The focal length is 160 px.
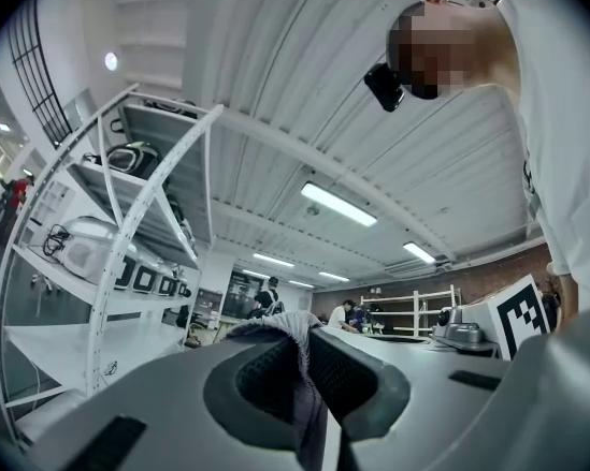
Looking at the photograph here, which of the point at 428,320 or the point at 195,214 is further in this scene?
the point at 428,320

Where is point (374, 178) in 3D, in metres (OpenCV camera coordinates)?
(1.051, -0.774, 1.990)

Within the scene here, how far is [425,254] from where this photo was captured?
275.0 cm

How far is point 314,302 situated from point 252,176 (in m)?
4.847

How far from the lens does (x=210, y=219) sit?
5.163 ft

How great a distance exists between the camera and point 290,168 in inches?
84.62

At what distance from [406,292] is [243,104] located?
5.499m

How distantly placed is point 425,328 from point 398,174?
3816 mm

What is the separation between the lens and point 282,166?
84.42 inches

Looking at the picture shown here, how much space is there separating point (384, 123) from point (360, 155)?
456 mm

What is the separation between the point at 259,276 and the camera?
5512 millimetres

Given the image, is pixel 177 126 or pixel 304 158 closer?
pixel 177 126

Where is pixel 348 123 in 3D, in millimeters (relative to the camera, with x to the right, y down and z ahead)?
(537, -1155, 1455)

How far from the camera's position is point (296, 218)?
3216mm

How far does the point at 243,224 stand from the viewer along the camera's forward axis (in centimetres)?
383.0

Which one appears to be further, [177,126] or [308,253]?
[308,253]

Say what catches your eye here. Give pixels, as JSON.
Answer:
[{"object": "grey clothing", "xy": [302, 351]}]

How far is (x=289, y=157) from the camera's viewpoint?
1.979 m
